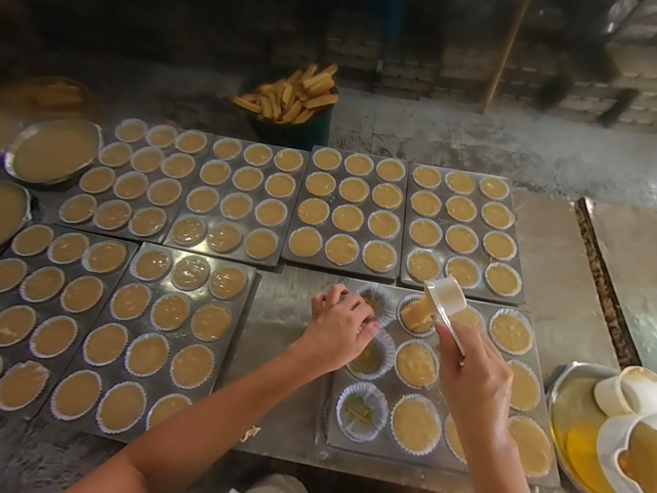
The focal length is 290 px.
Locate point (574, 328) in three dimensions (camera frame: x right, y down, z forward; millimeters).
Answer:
(459, 153, 546)

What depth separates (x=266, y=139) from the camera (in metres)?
1.336

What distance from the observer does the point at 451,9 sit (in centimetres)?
193.6

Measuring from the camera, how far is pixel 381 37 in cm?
208.8

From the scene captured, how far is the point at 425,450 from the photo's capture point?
39.0 cm

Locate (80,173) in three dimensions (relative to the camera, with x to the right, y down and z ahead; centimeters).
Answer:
(-55.1, -16.3, 64.8)

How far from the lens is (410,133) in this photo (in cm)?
207.3

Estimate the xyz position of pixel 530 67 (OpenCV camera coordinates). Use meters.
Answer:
(1.416, -1.256, 2.053)

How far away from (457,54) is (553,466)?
2.364 metres

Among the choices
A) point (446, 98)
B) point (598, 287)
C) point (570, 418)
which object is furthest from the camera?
point (446, 98)

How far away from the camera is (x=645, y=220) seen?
0.685 metres

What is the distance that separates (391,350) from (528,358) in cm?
21.9

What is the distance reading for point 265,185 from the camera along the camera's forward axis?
2.190ft

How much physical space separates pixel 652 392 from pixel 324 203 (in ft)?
2.100

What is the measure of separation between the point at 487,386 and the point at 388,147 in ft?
6.203

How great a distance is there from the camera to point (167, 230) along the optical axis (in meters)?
0.614

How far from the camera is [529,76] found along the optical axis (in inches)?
82.67

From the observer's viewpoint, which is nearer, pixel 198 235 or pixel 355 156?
pixel 198 235

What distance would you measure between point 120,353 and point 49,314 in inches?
6.13

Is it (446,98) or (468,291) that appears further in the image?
(446,98)

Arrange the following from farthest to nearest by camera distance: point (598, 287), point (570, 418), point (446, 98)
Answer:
point (446, 98) → point (598, 287) → point (570, 418)

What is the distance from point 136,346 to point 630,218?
1.075 m

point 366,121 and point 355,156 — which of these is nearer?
point 355,156
